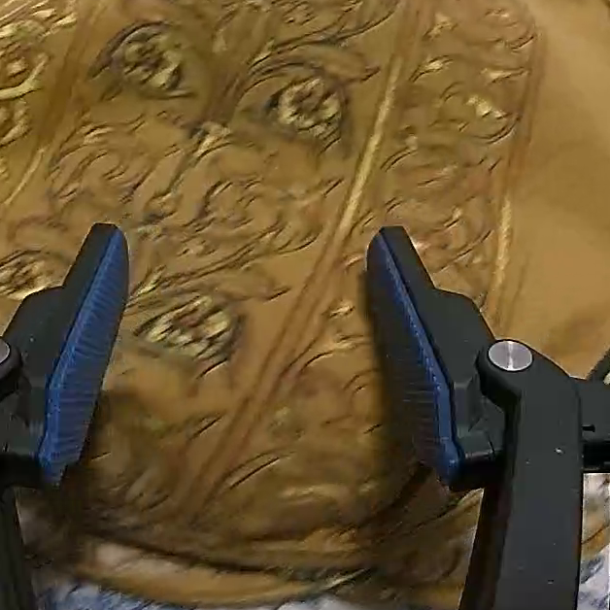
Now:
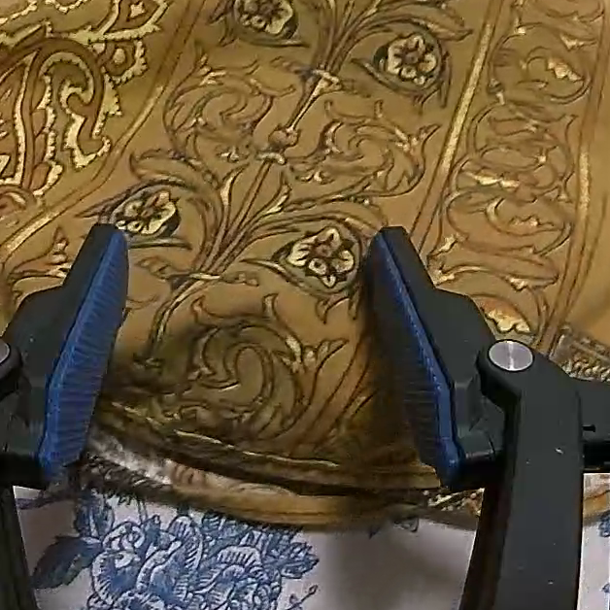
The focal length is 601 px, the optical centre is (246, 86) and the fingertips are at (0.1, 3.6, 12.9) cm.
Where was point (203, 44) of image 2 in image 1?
[85, 100]
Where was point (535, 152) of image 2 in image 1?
[450, 203]
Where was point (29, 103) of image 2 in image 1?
out of view
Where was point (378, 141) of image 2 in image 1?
[269, 200]
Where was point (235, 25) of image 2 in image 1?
[118, 78]
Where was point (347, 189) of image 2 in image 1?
[228, 258]
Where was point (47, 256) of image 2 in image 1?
out of view
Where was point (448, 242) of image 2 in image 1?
[343, 307]
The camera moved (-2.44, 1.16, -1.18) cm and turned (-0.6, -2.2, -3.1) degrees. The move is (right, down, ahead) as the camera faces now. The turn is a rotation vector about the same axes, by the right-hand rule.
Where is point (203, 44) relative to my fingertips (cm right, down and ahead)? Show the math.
Same point in image 1: (85, 100)
Lens distortion: small
Without the rotation = (85, 100) rotated by (0.6, 2.2, 3.1) degrees = (109, 86)
Parallax in x = 109 - 203 = -94 px
Pixels from centre = 109 - 246 = -137 px
Depth = (focal length × move right - pixels from centre × move ahead) / parallax = (601 × (-2.44) - (-137) × (-1.18)) / (-94) = (-1466.44 - 161.66) / (-94) = -1628.1 / (-94) = 17.3 cm
Right of the camera = (x - centre x) × depth / focal length = (203 - 246) × 17.3 / 601 = -1.2 cm
Down from the camera = (y - centre y) × depth / focal length = (44 - 86) × 17.3 / 601 = -1.2 cm
From the fingertips = (right, down, depth) - fingertips = (-1.2, -1.2, 17.3) - (0.1, 3.6, 12.9) = (-1.3, -4.8, 4.4) cm
Between the fingers? no
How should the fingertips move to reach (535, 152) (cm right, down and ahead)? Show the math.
Same point in image 1: (450, 203)
Lens distortion: too large to triangulate
Depth by eye ≈ 13.7 cm
Right of the camera ≈ 7.2 cm
Down from the camera ≈ 1.6 cm
From the fingertips = (right, down, depth) - fingertips = (7.2, 1.6, 13.7) - (0.1, 3.6, 12.9) = (7.1, -2.0, 0.8) cm
Between the fingers? no
